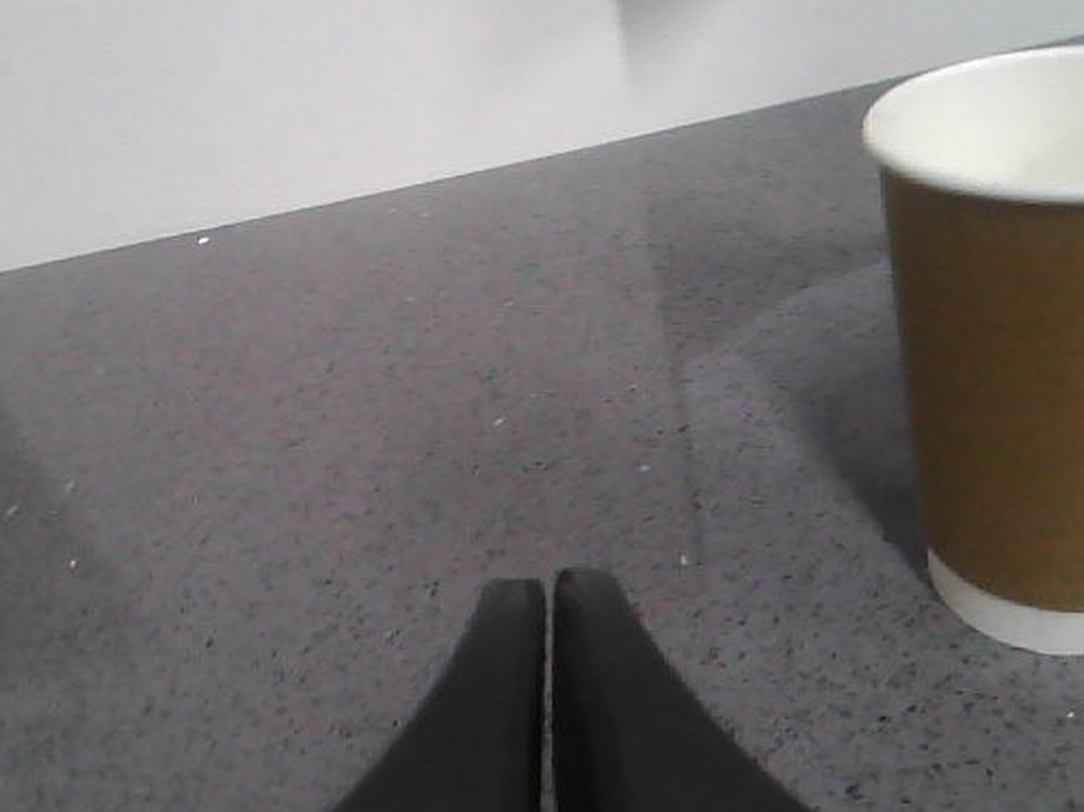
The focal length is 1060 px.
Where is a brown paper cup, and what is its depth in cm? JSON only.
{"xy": [1067, 336], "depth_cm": 21.3}
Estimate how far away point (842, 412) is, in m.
0.35
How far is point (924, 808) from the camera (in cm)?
22.4
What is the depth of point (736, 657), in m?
0.27
